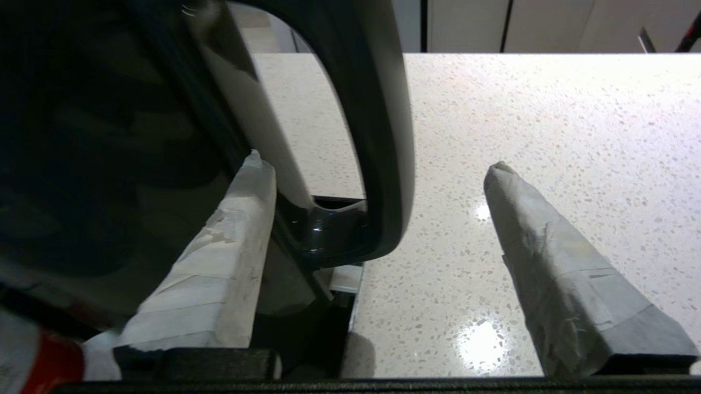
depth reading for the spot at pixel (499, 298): 246 mm
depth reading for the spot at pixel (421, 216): 301 mm
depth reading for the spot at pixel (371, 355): 236 mm
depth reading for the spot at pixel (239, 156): 116 mm
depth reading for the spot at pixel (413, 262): 275 mm
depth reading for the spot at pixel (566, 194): 293 mm
